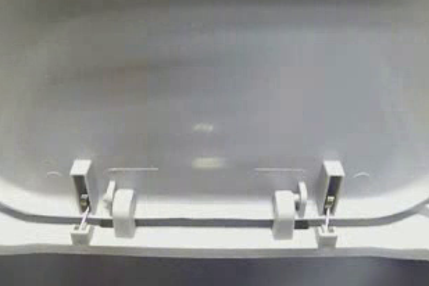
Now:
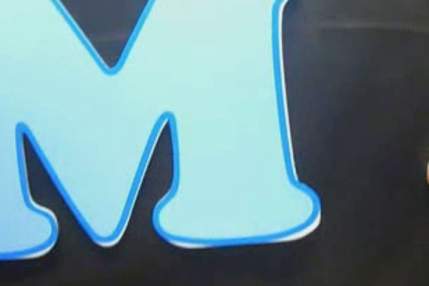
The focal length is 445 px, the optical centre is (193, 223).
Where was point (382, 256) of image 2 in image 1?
hidden
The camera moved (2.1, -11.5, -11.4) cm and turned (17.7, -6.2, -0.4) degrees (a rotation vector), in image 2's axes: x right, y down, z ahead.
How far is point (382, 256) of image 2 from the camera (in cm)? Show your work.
In image 1: hidden, so can't triangulate
Depth ~ 45.6 cm
